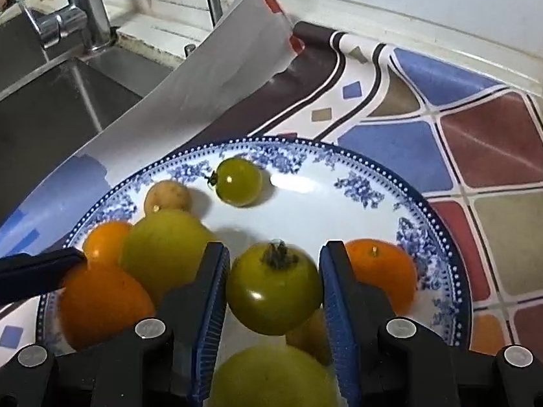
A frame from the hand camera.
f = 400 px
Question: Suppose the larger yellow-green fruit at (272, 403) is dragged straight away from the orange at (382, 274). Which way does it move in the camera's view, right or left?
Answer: Left

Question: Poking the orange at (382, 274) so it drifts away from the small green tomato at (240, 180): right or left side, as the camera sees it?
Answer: Left

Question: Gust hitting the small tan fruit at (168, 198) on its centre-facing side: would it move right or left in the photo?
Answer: Left

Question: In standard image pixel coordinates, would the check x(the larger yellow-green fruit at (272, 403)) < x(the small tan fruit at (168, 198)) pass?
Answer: No

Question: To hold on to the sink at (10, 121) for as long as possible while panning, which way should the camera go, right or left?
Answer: Left

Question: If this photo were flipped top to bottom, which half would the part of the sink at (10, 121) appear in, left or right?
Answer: Left

